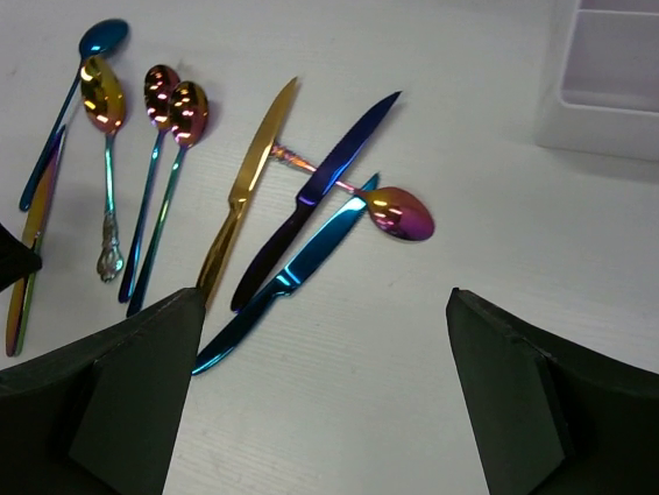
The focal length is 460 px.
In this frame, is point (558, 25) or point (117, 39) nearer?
point (558, 25)

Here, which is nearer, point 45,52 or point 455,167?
point 455,167

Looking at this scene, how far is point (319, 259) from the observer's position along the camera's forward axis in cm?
35.4

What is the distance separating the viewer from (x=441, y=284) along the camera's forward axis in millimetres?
335

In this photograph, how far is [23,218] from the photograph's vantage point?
1.388ft

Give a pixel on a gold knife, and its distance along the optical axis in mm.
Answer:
(250,179), 377 mm

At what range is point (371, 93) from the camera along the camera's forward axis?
1.210ft

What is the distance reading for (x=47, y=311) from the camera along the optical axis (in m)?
0.402

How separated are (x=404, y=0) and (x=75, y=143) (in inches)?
12.80

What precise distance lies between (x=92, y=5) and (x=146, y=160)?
0.186 m

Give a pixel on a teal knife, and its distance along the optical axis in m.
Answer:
(291, 271), 0.357 m

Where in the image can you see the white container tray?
(640, 62)

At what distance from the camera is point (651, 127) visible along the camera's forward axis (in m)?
0.271

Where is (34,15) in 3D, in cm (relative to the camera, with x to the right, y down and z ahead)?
(-30.7, -24.1, 46.0)

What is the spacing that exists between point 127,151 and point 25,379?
37.7cm

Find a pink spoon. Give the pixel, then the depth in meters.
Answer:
[399,213], 0.339 meters

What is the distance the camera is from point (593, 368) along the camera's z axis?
8.1cm

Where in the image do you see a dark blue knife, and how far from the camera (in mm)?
(326, 179), 359 mm

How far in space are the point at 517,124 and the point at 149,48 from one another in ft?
1.099

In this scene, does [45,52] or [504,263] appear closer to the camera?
[504,263]

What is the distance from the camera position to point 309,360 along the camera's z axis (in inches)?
13.67

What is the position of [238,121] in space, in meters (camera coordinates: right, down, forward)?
(-0.079, -0.108, 0.390)
